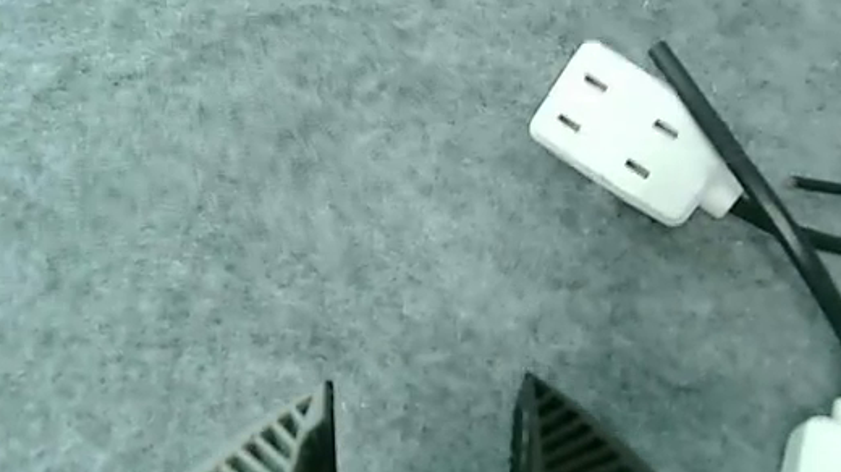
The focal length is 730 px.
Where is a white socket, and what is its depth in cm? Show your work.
Location: (629, 131)
Opposite edges: (555, 83), (737, 201)
Size in the image = √((737 − 555)² + (201 − 83)²) = 217 px
Real size ≈ 5.7 cm
Depth = focal length × real size / size in the image = 730 × 5.7 / 217 = 19.2 cm
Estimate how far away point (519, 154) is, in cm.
21.4
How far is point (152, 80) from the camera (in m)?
0.22
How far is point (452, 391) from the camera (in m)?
0.19
